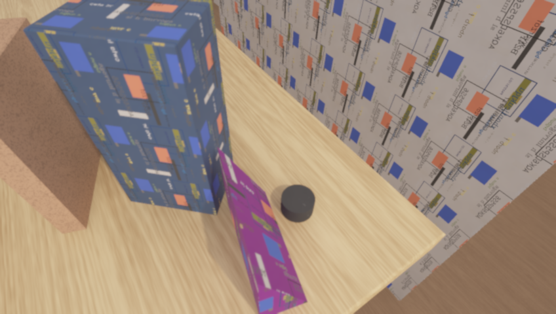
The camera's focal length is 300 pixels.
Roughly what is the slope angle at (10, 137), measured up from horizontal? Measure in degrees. 90
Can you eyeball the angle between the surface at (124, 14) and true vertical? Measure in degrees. 90
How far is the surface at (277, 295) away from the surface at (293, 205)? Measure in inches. 3.2
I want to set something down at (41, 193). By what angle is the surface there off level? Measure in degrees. 90
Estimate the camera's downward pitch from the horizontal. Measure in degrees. 48
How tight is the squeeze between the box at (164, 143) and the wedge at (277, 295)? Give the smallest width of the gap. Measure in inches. 0.2
